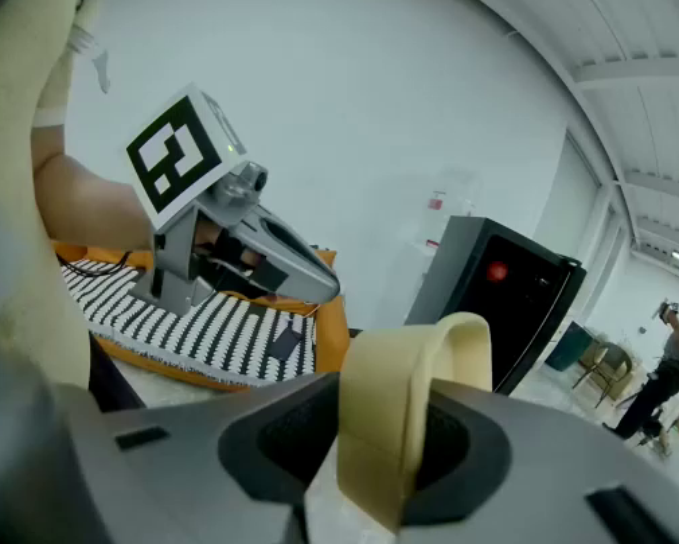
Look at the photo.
<question>How far into the scene is the spot at (327, 296), counting from the camera?</question>
<answer>17.5 cm</answer>
<question>Estimate the distance between the camera and the spot at (351, 253).</question>
<answer>123.6 cm</answer>
<question>Which is farther from the spot the photo was taken from, the spot at (184, 311) or the spot at (387, 234)?</question>
<answer>the spot at (387, 234)</answer>
<question>Estimate depth: the spot at (390, 313).</question>
<answer>123.8 cm</answer>
<question>Estimate the camera's range to the spot at (234, 241).</question>
<answer>14.1 cm</answer>
<question>How far does the camera sit from the spot at (234, 123)?</question>
<answer>92.5 cm</answer>
<question>How much distance lies between the spot at (390, 313) and the spot at (184, 311), point to point?</question>
<answer>119.6 cm</answer>
